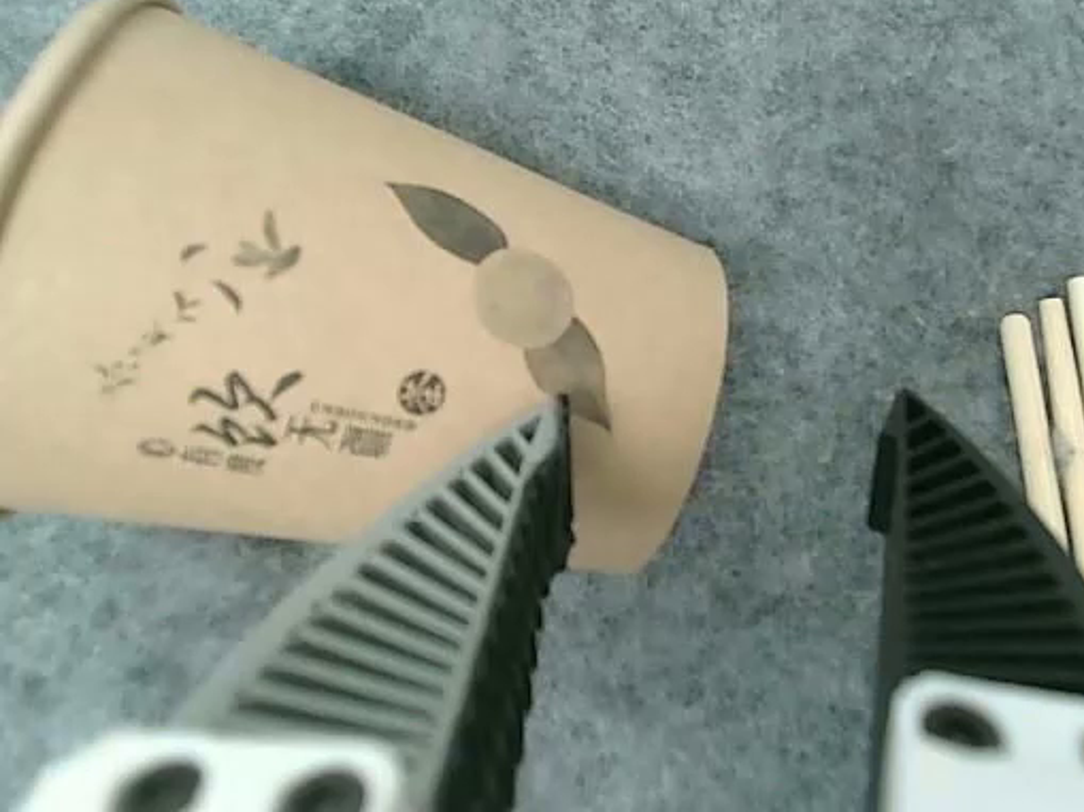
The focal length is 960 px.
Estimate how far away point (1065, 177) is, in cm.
21.1
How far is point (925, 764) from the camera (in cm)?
7.3
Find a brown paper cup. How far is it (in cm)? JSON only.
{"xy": [282, 295], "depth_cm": 12.1}
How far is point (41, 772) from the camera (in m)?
0.157
